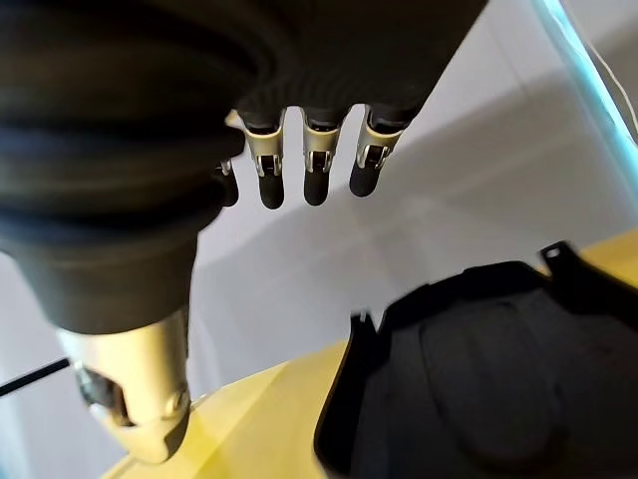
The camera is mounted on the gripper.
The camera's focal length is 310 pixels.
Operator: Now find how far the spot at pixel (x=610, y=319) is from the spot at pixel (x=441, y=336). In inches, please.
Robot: Somewhere around 3.6 inches.
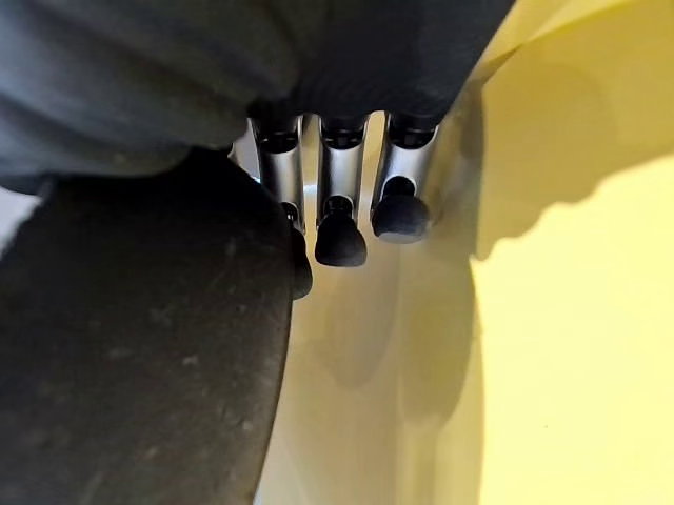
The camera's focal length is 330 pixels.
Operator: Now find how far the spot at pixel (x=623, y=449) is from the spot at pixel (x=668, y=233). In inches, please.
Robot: Somewhere around 2.3 inches.
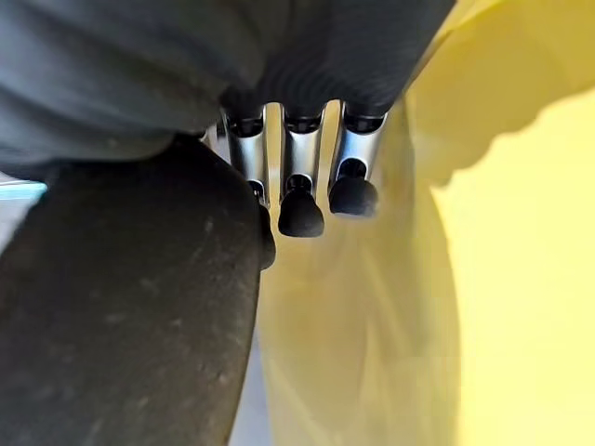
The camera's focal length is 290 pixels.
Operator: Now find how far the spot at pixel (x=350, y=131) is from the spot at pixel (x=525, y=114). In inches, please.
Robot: Somewhere around 2.9 inches.
